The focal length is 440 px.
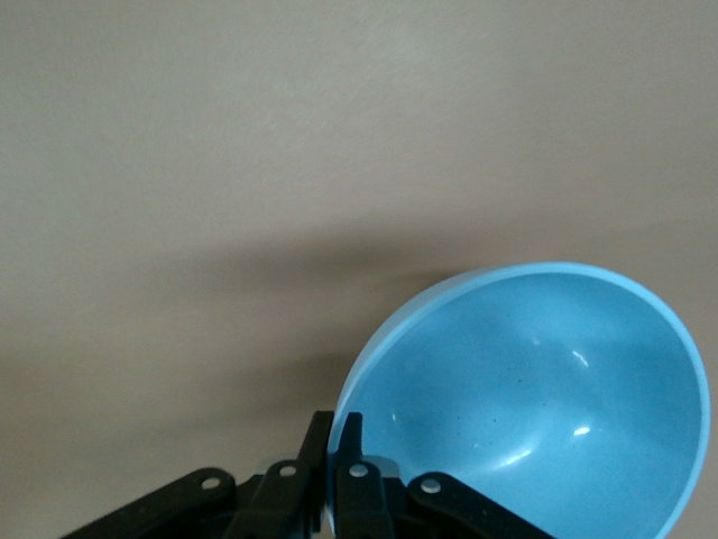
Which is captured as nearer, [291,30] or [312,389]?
[291,30]

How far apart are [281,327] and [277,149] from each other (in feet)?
0.303

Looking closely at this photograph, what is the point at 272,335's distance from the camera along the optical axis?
0.775 feet

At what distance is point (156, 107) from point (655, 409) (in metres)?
0.252

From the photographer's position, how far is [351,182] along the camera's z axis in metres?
0.218

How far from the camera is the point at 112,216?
0.716ft

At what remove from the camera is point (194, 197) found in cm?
21.7

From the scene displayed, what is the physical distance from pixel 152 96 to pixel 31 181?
0.244 feet

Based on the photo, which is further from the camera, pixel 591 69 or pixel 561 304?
pixel 591 69

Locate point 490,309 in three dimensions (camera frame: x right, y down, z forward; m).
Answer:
(0.053, 0.015, 0.181)

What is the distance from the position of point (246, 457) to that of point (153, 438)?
0.055m

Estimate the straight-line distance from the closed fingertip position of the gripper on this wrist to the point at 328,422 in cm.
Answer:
1.5

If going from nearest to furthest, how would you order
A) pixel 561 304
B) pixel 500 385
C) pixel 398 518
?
1. pixel 398 518
2. pixel 561 304
3. pixel 500 385

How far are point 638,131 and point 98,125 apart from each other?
0.874 feet

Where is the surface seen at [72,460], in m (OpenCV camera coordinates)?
(-0.170, 0.109, 0.252)

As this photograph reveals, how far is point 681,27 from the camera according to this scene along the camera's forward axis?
0.206 m

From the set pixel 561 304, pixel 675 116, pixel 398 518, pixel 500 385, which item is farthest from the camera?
pixel 675 116

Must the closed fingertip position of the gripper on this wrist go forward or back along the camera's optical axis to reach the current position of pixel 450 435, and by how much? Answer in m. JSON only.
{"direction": "forward", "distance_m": 0.034}

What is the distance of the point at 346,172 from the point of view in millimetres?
217

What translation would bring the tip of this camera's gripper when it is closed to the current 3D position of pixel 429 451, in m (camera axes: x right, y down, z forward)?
(0.041, 0.019, 0.033)

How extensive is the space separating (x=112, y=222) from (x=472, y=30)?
20.0 centimetres

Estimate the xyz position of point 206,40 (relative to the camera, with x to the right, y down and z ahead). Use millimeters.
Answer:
(-72, -108, 200)

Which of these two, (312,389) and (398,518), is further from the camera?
(312,389)

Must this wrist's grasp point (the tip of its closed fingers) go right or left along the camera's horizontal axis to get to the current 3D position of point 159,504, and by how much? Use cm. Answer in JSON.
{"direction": "left", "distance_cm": 3.7}

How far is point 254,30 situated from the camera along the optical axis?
0.200m

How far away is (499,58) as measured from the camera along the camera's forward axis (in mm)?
206

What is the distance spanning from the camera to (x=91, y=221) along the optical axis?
0.218 meters
